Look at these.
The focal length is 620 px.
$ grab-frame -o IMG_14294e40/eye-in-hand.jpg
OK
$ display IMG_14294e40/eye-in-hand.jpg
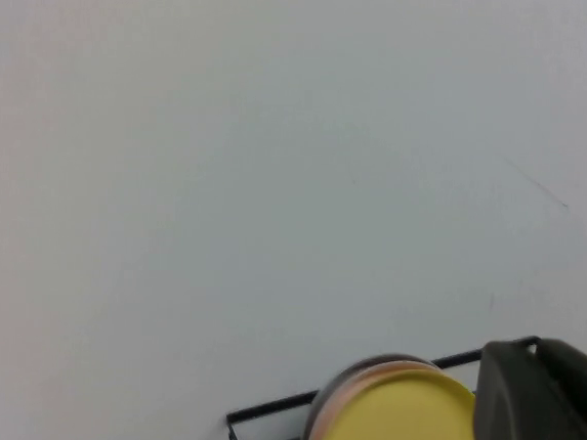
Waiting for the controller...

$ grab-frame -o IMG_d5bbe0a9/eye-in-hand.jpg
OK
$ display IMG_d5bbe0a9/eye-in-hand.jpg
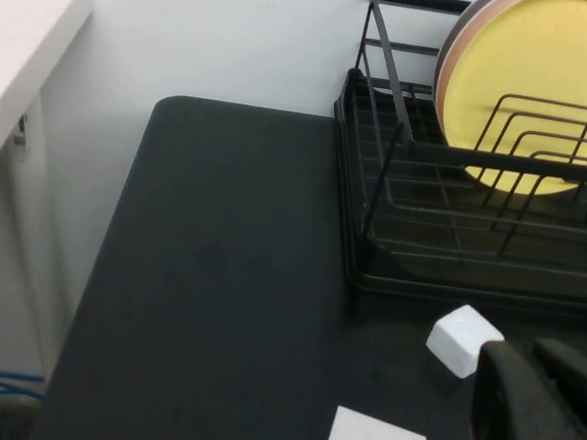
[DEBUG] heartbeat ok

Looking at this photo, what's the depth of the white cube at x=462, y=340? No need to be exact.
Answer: Around 17 inches
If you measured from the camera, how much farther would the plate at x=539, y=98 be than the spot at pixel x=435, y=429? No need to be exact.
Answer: Around 7 inches
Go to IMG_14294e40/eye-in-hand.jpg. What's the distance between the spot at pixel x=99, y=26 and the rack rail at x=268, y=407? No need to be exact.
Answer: Around 18 inches
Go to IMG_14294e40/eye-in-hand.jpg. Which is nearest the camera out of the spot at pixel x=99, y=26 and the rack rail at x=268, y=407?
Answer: The spot at pixel x=99, y=26
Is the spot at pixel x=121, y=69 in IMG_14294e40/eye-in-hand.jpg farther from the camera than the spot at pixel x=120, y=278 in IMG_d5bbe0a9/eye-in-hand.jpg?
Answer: Yes
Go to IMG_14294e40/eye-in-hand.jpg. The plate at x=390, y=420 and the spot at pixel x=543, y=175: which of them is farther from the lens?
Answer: The spot at pixel x=543, y=175
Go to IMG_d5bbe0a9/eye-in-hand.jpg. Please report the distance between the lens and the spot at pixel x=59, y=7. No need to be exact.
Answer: Around 24 inches
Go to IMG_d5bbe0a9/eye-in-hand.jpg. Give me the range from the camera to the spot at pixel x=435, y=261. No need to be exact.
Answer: Around 20 inches
